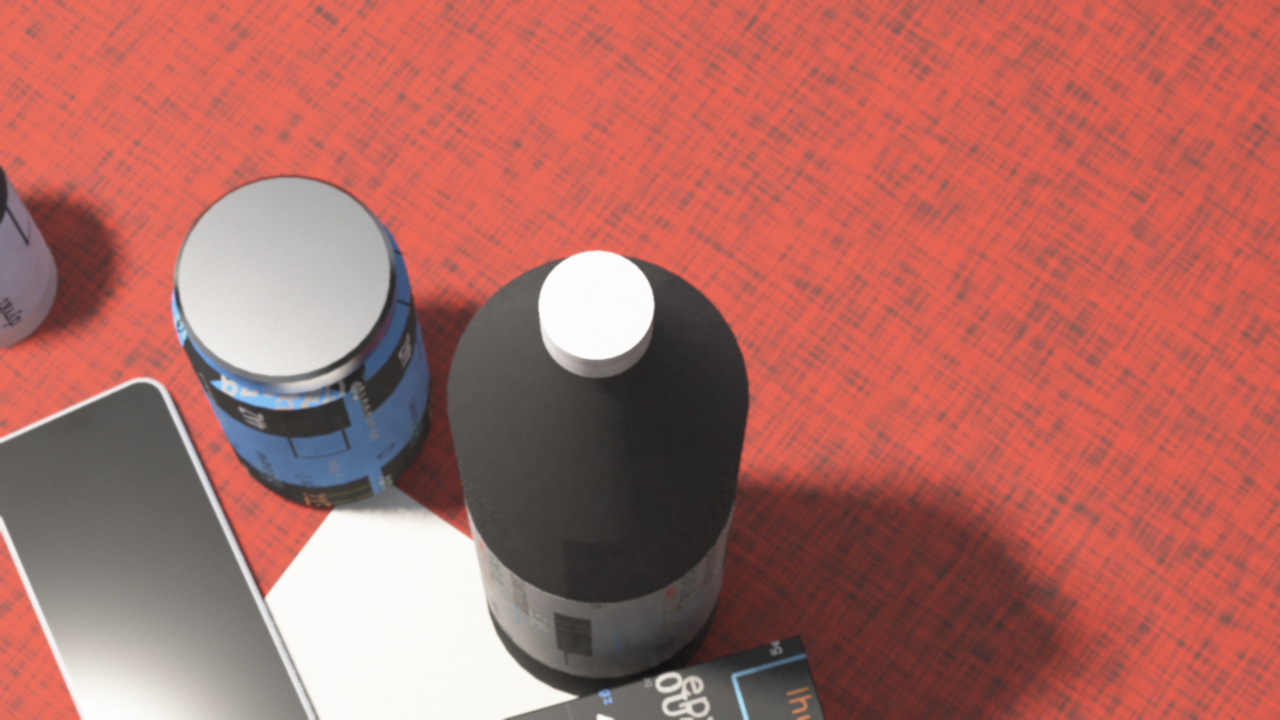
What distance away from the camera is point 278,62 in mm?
1063

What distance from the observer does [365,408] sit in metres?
0.91

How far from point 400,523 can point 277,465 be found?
6.8 centimetres

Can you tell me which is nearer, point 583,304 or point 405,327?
point 583,304

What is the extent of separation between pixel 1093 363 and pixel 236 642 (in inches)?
13.45

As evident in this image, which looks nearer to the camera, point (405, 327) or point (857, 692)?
point (405, 327)

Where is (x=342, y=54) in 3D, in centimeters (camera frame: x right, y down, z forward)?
(-11.9, -12.2, 106.5)

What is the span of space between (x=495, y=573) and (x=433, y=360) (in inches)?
6.95

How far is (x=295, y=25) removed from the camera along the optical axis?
1.07 meters

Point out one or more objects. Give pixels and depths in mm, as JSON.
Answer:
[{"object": "jar", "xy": [305, 338], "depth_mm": 869}]

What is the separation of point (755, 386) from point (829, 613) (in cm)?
9.3

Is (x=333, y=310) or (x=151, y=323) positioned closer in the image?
(x=333, y=310)

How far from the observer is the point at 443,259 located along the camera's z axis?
1038 mm

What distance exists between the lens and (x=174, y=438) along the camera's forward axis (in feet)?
3.29

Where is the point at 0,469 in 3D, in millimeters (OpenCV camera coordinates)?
(-240, 41, 1000)

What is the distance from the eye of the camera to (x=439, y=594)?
99.5 centimetres

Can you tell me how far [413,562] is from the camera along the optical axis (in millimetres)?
998

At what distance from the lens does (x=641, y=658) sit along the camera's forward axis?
36.41 inches
